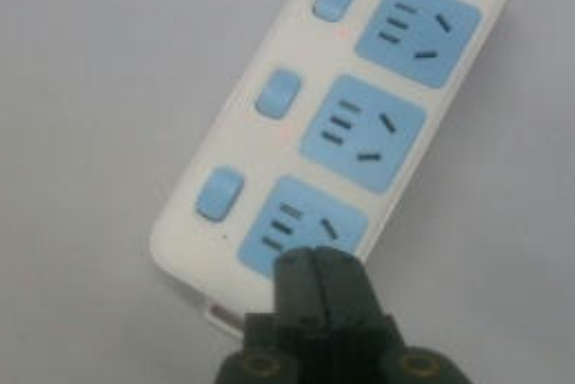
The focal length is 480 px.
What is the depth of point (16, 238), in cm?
20.7
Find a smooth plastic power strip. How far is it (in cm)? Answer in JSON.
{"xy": [296, 180], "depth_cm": 16.6}
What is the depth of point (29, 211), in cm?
20.8
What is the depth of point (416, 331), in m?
0.181
